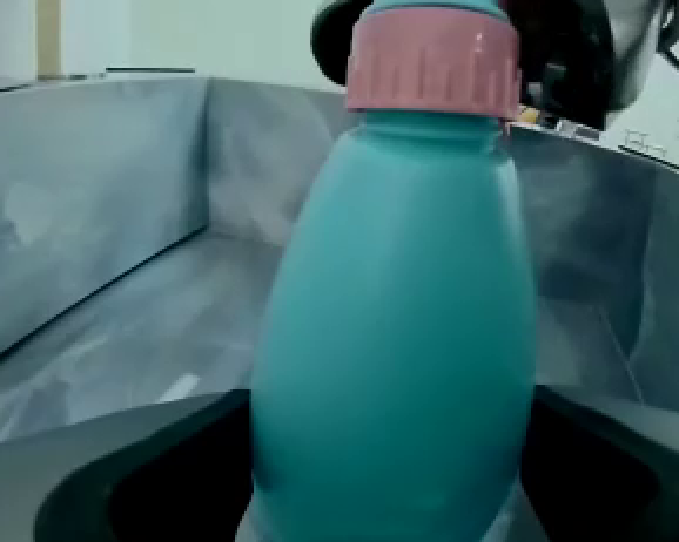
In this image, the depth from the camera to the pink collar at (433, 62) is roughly 5 centimetres.
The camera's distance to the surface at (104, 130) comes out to 18 centimetres.
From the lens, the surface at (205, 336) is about 20 centimetres away.
